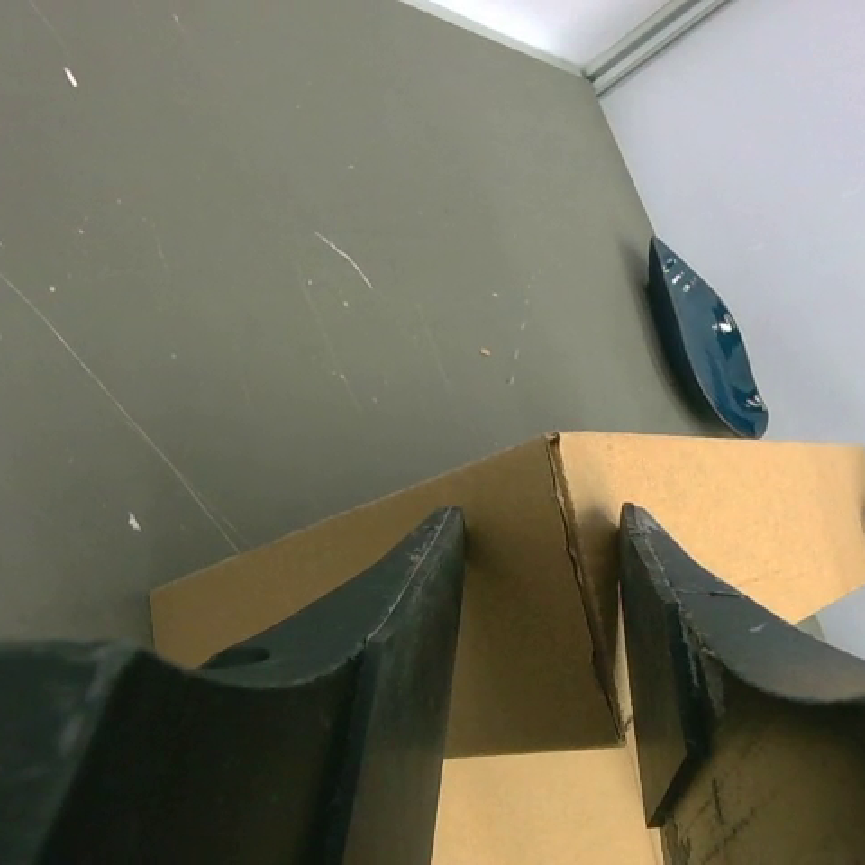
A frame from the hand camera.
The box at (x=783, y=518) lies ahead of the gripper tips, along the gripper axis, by 1.9 in.
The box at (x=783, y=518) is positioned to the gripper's right.
